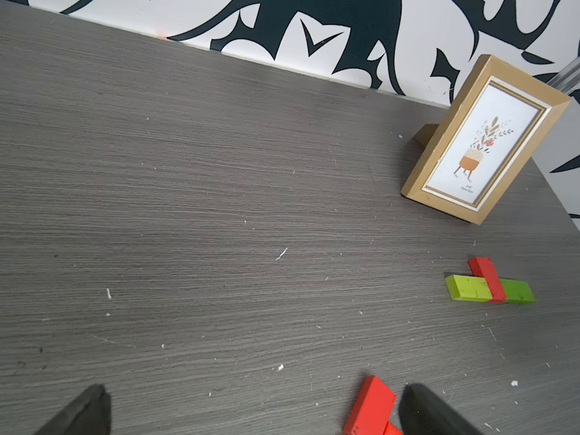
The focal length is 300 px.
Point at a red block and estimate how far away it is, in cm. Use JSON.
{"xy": [376, 399], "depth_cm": 29.9}
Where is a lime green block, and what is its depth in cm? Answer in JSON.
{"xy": [466, 289], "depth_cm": 40.9}
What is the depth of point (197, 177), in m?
0.374
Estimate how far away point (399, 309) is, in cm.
37.5
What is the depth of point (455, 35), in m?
0.582
